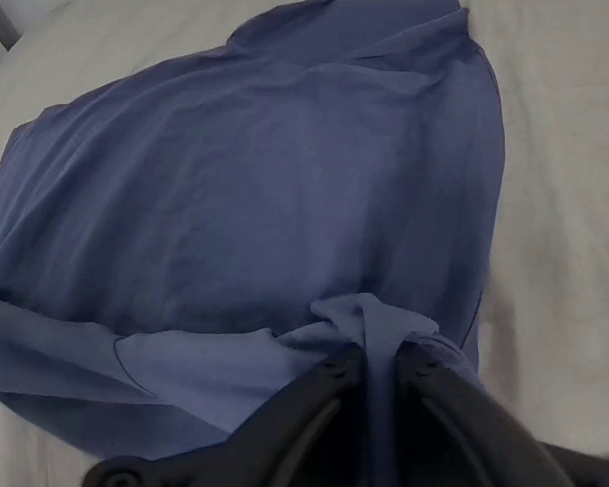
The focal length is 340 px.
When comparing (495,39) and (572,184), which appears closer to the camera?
(572,184)

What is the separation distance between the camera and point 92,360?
0.203 metres

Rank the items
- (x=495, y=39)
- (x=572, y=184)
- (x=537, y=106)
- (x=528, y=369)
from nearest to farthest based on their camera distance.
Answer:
(x=528, y=369) < (x=572, y=184) < (x=537, y=106) < (x=495, y=39)

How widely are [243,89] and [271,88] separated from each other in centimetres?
2.5

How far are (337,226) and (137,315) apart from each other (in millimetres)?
150

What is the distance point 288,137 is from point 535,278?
0.185 meters

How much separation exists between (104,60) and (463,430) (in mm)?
573

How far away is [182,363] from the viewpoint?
0.182m

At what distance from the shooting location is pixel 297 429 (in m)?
0.071

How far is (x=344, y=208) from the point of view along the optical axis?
0.662ft

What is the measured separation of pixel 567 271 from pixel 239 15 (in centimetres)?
41.7

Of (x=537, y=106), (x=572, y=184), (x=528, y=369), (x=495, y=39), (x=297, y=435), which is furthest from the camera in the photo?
(x=495, y=39)

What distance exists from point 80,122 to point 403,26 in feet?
1.153

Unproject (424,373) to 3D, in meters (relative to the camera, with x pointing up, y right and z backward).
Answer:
(-0.036, 0.031, -0.085)

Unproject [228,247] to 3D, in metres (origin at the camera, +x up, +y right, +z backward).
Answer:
(-0.003, -0.049, -0.219)

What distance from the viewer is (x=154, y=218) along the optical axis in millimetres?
243

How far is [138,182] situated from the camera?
0.841 feet

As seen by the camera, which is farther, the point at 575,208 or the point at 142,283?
the point at 142,283

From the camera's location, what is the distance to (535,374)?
142mm

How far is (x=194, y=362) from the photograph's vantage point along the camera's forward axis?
0.591ft

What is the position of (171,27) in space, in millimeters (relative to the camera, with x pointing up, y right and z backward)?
(280, -195, -389)

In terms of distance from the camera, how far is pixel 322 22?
0.841ft
